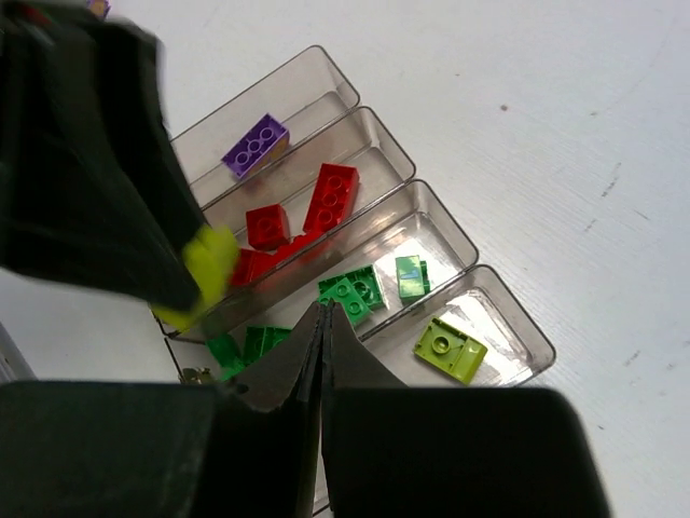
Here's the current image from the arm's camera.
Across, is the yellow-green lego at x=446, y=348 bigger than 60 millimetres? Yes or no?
no
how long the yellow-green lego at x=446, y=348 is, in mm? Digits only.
47
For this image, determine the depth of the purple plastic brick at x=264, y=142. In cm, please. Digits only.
39.5
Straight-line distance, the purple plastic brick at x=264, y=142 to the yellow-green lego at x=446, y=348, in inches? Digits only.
9.7
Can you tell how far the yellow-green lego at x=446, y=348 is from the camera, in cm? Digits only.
32.0
